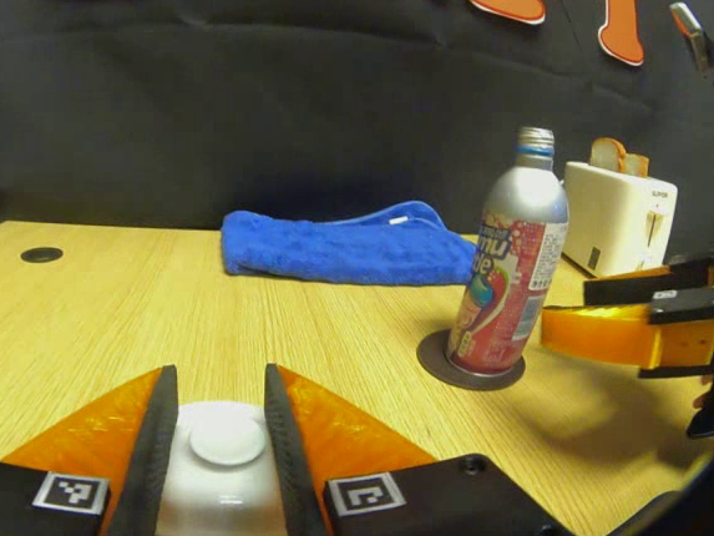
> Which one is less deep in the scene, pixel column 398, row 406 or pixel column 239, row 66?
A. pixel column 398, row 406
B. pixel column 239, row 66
A. pixel column 398, row 406
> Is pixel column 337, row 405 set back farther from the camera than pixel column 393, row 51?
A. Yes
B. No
B. No
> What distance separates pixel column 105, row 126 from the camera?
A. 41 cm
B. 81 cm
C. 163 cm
A. 41 cm
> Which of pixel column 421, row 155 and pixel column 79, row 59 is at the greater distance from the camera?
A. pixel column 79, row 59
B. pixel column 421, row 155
B. pixel column 421, row 155
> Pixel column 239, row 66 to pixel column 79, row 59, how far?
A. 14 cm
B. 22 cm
B. 22 cm
